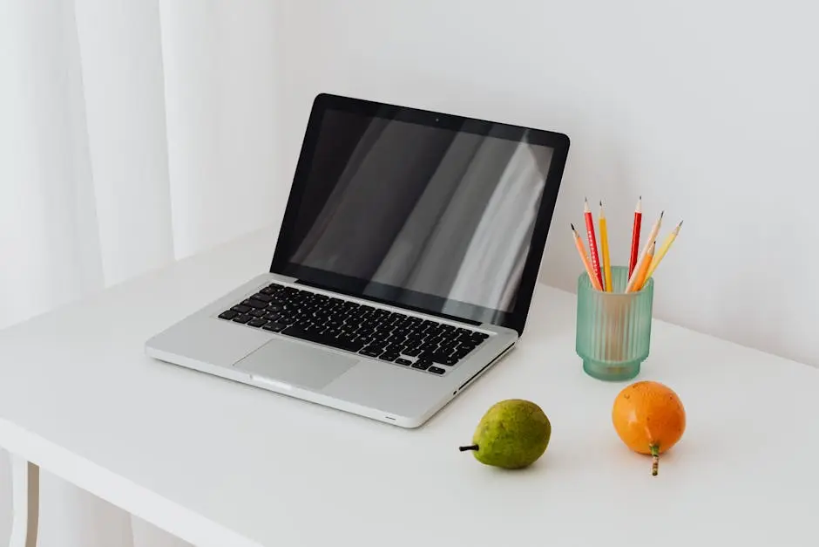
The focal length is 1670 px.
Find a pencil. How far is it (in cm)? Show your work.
Location: (592, 242)
Endpoints: (585, 200), (601, 288)
Size in the image = sqrt((601 - 585)^2 + (288 - 200)^2) = 89 px
Physical size: about 9.1 cm
Distance from the camera = focal length * physical size / size in the image = 1670 * 9.1 / 89 = 170.8 cm
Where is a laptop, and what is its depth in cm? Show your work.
Location: (386, 262)
Endpoints: (236, 380), (557, 133)
Size in the image = sqrt((557 - 236)^2 + (380 - 133)^2) = 405 px
Physical size: about 44.1 cm
Distance from the camera = focal length * physical size / size in the image = 1670 * 44.1 / 405 = 181.8 cm
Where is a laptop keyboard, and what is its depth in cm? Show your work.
Location: (357, 328)
Endpoints: (226, 310), (472, 349)
Size in the image = sqrt((472 - 226)^2 + (349 - 310)^2) = 249 px
Physical size: about 26.3 cm
Distance from the camera = focal length * physical size / size in the image = 1670 * 26.3 / 249 = 176.4 cm
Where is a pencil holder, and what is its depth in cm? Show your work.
Location: (613, 327)
Endpoints: (611, 379), (617, 266)
Size in the image = sqrt((617 - 611)^2 + (379 - 266)^2) = 113 px
Physical size: about 11.4 cm
Distance from the camera = focal length * physical size / size in the image = 1670 * 11.4 / 113 = 168.5 cm
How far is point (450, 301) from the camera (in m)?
1.81
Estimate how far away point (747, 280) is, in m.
1.78
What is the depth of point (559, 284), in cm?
194.8
